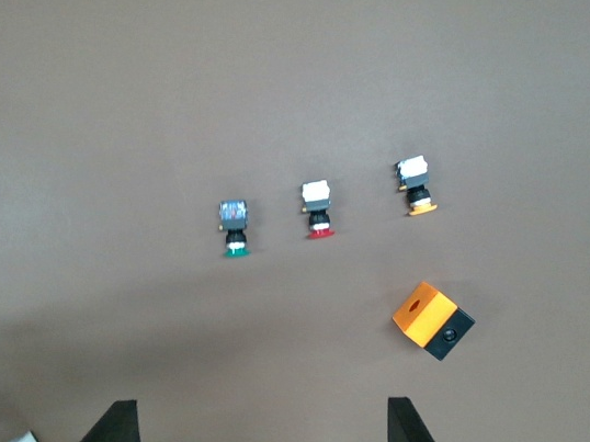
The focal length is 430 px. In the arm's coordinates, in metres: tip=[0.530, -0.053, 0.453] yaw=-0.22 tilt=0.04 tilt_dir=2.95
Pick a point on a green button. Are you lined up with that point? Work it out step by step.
Green button: pixel (236, 225)
Going straight down, the gripper lands at: (293, 256)
Offset right in the image ≈ -0.077 m
Offset up in the image ≈ 0.046 m
Image right, in the arm's axes = (cos(yaw), sin(yaw)) = (cos(-0.22), sin(-0.22)) = (0.976, -0.218)
Image up, in the arm's axes = (-sin(yaw), cos(yaw)) = (0.218, 0.976)
Move = offset right × image right + offset up × image up = -0.077 × (0.976, -0.218) + 0.046 × (0.218, 0.976) = (-0.065, 0.062) m
Target = tip + move = (0.530, -0.053) + (-0.065, 0.062) = (0.465, 0.009) m
Distance to move = √((-0.065)² + 0.062²) = 0.090 m
Lined up (within 0.02 m)? 0.090 ≥ 0.02, so no
